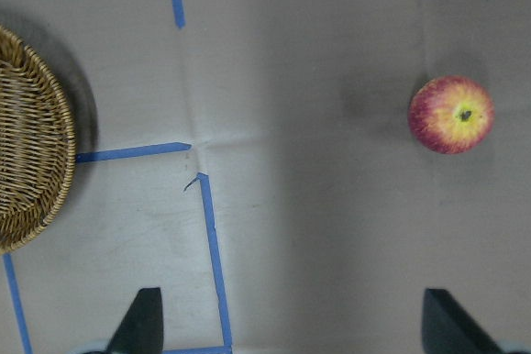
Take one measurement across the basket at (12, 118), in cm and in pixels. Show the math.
Actual size ≈ 21.1 cm
Edge pixels: (13, 34), (13, 249)
Apparent size = 249 − 34 = 215 px
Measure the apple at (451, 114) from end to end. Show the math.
Actual size ≈ 7.0 cm
Edge pixels: (423, 86), (479, 142)
Apparent size = √((479 − 423)² + (142 − 86)²) = 79 px
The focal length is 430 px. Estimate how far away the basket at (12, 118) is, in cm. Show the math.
Depth = focal length × actual size ÷ apparent size = 430 × 21.1 ÷ 215 = 42.2 cm
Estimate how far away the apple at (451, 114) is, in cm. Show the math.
Depth = focal length × actual size ÷ apparent size = 430 × 7.0 ÷ 79 = 38.1 cm
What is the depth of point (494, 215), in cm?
44.8
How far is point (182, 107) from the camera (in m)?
0.441
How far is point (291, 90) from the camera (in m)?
0.432
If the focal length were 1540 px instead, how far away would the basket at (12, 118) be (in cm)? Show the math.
Depth = focal length × actual size ÷ apparent size = 1540 × 21.1 ÷ 215 = 151.1 cm
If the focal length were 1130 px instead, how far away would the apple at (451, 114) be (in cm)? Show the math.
Depth = focal length × actual size ÷ apparent size = 1130 × 7.0 ÷ 79 = 100.1 cm
